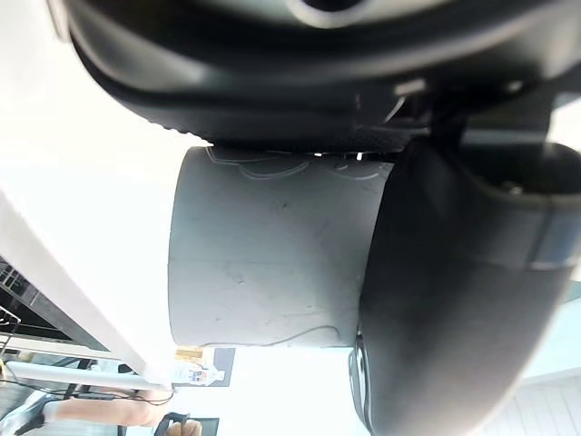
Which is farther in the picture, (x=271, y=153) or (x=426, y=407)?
(x=271, y=153)

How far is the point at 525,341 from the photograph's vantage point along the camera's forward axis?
0.05 meters

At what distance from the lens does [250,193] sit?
7.4 centimetres

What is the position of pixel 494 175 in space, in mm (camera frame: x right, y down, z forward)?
(28, -8, 40)

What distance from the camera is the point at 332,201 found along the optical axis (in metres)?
0.07

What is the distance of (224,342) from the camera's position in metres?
0.08

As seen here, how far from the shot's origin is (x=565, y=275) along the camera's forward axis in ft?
0.13

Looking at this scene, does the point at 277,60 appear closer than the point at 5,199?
Yes

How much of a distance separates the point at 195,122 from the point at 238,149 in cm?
1.8

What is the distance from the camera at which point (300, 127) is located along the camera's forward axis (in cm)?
6.3

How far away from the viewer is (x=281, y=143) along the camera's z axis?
0.07 metres

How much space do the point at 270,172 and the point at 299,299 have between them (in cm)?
3.6

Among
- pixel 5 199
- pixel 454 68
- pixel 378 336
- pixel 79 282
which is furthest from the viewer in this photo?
pixel 79 282

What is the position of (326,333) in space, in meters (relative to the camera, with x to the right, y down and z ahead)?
(0.006, 0.029, 0.077)

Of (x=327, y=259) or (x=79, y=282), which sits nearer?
(x=327, y=259)

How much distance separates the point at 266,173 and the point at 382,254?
39 mm

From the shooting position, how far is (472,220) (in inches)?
1.62

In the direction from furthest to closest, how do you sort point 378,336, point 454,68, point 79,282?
point 79,282
point 378,336
point 454,68

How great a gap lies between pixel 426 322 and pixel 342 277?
0.082 feet

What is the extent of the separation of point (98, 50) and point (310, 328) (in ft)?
0.25

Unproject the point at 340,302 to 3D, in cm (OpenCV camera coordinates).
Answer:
(1.0, 1.9, 7.4)

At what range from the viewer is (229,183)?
0.07m
